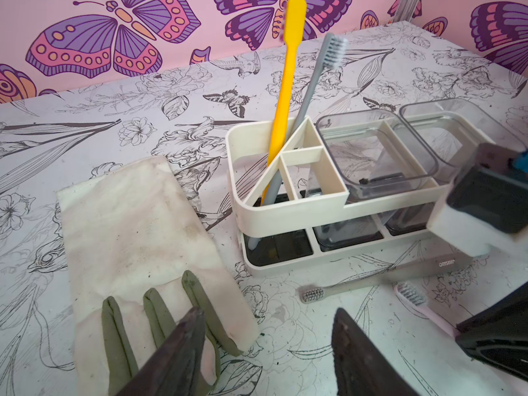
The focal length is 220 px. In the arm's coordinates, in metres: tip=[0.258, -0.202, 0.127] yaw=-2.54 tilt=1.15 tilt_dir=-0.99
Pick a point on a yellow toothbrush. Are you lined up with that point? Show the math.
Yellow toothbrush: at (285, 86)
Going straight down, the gripper lands at: (265, 352)
Gap right in the image ≈ 0.012 m
Gap up in the image ≈ 0.135 m
Image right, in the arm's axes = (cos(yaw), sin(yaw)) = (cos(-2.54), sin(-2.54)) = (-0.824, -0.566)
Image up, in the arm's axes = (-sin(yaw), cos(yaw)) = (0.566, -0.824)
Move = gap right × image right + gap up × image up = 0.012 × (-0.824, -0.566) + 0.135 × (0.566, -0.824) = (0.067, -0.118) m
Goal = tip + move = (0.258, -0.202) + (0.067, -0.118) = (0.325, -0.320) m
Length of the move = √(0.067² + (-0.118)²) = 0.136 m
Lined up (within 0.02 m)? 0.136 ≥ 0.02, so no
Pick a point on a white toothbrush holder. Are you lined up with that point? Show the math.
White toothbrush holder: at (292, 212)
Going straight down, the gripper lands at: (265, 352)
Gap right in the image ≈ 0.015 m
Gap up in the image ≈ 0.057 m
Image right, in the arm's axes = (cos(yaw), sin(yaw)) = (cos(-2.54), sin(-2.54)) = (-0.824, -0.566)
Image up, in the arm's axes = (-sin(yaw), cos(yaw)) = (0.566, -0.824)
Move = gap right × image right + gap up × image up = 0.015 × (-0.824, -0.566) + 0.057 × (0.566, -0.824) = (0.020, -0.055) m
Goal = tip + move = (0.258, -0.202) + (0.020, -0.055) = (0.278, -0.257) m
Length of the move = √(0.020² + (-0.055)²) = 0.059 m
Lined up (within 0.02 m)? 0.059 ≥ 0.02, so no
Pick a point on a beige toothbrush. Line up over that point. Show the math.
Beige toothbrush: at (357, 284)
Going straight down, the gripper lands at: (265, 352)
Gap right in the image ≈ 0.089 m
Gap up in the image ≈ 0.050 m
Image right, in the arm's axes = (cos(yaw), sin(yaw)) = (cos(-2.54), sin(-2.54)) = (-0.824, -0.566)
Image up, in the arm's axes = (-sin(yaw), cos(yaw)) = (0.566, -0.824)
Move = gap right × image right + gap up × image up = 0.089 × (-0.824, -0.566) + 0.050 × (0.566, -0.824) = (-0.045, -0.092) m
Goal = tip + move = (0.258, -0.202) + (-0.045, -0.092) = (0.213, -0.294) m
Length of the move = √((-0.045)² + (-0.092)²) = 0.102 m
Lined up before the move (within 0.02 m)? 0.102 ≥ 0.02, so no
